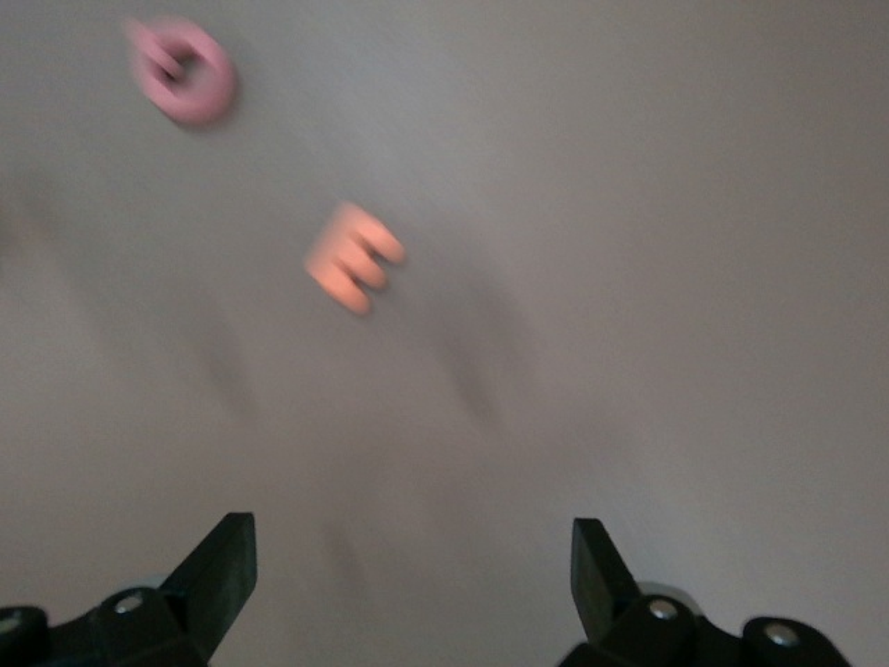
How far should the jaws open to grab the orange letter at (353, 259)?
Approximately 0.031 m

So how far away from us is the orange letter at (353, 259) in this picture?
Approximately 0.208 m

